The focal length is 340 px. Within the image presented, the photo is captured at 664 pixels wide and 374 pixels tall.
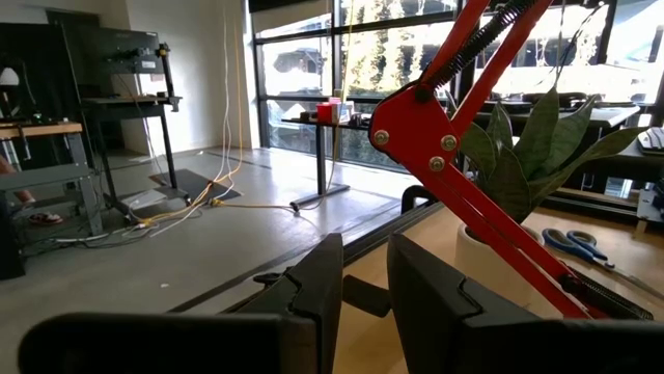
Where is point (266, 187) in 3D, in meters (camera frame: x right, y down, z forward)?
(-0.700, -0.032, 3.407)

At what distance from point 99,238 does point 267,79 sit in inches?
119.65

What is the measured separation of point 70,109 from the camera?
226.3cm

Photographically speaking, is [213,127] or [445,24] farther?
[213,127]

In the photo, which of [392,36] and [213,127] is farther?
[213,127]

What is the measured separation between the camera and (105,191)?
3.111m

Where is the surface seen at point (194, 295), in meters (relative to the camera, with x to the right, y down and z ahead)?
(-0.736, 0.548, 1.747)

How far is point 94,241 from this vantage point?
2.339 meters

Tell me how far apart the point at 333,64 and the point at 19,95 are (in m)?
2.768

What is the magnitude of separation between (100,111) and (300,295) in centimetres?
303.9

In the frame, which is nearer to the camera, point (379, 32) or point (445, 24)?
point (445, 24)

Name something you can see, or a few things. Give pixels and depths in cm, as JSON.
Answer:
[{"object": "green potted plant", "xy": [540, 156], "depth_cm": 35.7}]

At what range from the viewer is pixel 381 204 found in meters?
2.962

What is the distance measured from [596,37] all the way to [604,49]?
0.515 ft

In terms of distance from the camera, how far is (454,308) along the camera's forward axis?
0.199 feet

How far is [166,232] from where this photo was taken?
2.475 metres

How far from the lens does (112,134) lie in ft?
14.465

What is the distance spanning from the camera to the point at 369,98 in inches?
143.91
